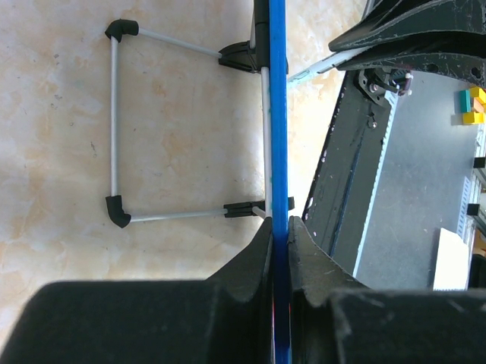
- How far does the TCP still need to travel forward to reach the level of the blue strip at column 278, row 114?
- Close to 1.1 centimetres.
